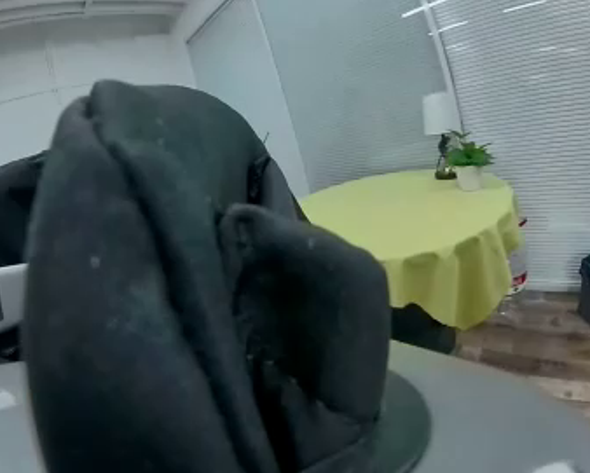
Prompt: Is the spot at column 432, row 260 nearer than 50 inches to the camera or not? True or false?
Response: true

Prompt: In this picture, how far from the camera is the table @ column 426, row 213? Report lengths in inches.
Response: 35.2 inches

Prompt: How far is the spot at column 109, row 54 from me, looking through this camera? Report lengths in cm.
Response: 188.2 centimetres

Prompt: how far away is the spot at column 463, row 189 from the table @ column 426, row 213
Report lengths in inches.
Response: 9.9 inches

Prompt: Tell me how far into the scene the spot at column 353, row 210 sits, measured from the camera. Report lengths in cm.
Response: 115.8 centimetres

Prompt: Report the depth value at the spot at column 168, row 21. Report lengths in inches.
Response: 86.0 inches

